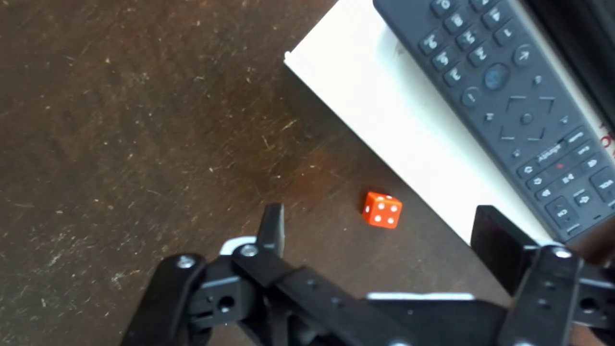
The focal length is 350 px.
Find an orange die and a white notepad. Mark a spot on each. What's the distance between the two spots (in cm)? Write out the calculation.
Orange die: at (382, 209), depth: about 18.9 cm
White notepad: at (360, 96), depth: about 18.6 cm
Gap in the image plane: about 6.1 cm
Depth gap = 18.9 - 18.6 = 0.3 cm
Straight-line distance = sqrt(gap in the image plane^2 + depth gap^2) = sqrt(6.1^2 + 0.3^2) = 6.1 cm
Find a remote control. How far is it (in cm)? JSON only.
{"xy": [509, 110], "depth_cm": 16.8}
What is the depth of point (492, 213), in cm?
14.7
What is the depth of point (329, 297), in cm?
8.6
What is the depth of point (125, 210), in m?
0.186
